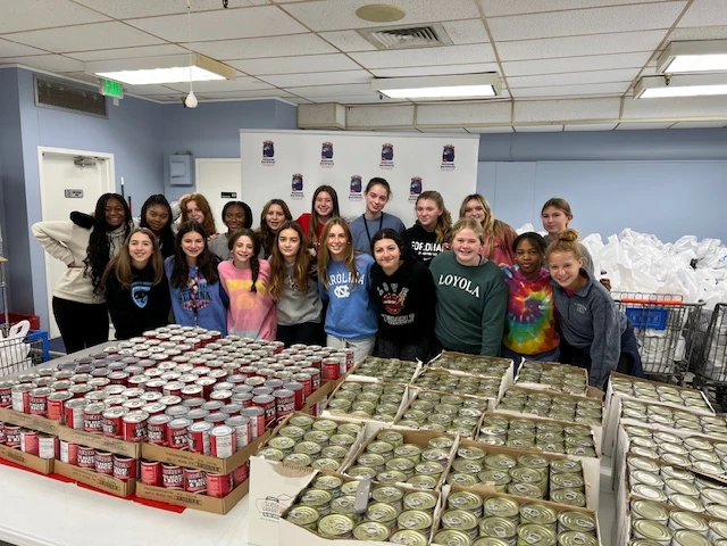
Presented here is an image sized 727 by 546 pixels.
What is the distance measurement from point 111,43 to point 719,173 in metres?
8.47

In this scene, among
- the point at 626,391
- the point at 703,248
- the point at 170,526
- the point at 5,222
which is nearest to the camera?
the point at 170,526

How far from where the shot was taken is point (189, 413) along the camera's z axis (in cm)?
166

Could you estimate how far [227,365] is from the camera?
6.88 feet

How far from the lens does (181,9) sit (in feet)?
11.6

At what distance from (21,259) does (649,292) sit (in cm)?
636

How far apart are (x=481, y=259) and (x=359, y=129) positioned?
552 centimetres

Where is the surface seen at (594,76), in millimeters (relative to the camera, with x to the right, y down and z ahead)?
(2529, -2144, 5566)

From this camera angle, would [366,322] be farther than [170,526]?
Yes

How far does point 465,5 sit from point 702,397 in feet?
9.09

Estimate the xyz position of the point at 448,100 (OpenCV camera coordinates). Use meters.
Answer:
(1.21, -2.46, 7.28)

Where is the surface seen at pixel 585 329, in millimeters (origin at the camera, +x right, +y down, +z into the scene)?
(1141, 289, 2613)

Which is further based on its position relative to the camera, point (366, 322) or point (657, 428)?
point (366, 322)

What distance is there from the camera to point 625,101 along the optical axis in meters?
6.90

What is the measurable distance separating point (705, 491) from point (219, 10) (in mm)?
3784

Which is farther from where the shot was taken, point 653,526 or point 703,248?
point 703,248

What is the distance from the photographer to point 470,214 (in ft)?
12.3

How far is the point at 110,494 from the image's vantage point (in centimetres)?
160

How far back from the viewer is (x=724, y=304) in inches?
156

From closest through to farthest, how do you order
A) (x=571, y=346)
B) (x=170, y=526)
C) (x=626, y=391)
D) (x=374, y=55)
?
(x=170, y=526) < (x=626, y=391) < (x=571, y=346) < (x=374, y=55)

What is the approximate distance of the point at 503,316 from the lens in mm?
2754

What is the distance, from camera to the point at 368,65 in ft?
16.8

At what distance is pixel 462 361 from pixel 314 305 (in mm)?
1276
